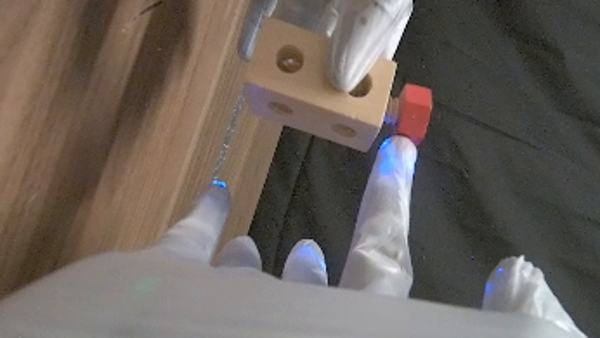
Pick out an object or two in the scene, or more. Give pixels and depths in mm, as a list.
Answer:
- block [319, 84]: 163 mm

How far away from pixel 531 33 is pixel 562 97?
0.124 m

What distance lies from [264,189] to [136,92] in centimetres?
43.1

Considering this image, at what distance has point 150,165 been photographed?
0.278 metres

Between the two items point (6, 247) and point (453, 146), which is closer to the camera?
point (6, 247)

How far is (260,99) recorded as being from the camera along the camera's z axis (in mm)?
167

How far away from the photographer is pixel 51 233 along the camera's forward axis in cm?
20.1

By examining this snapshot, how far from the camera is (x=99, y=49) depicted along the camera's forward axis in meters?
0.204

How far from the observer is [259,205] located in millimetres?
660

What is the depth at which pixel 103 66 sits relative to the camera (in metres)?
0.209

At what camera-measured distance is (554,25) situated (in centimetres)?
71.4

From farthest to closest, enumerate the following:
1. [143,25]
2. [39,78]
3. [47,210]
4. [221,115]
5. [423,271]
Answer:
1. [423,271]
2. [221,115]
3. [143,25]
4. [47,210]
5. [39,78]

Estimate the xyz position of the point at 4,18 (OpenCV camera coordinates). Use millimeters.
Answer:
(-103, -47, 153)

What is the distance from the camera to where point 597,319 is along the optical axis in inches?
24.11

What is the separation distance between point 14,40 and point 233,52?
223 mm

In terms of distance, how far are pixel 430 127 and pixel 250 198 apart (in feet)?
1.111

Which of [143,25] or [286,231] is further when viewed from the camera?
[286,231]

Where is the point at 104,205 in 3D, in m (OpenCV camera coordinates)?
(-0.114, 0.022, 0.239)
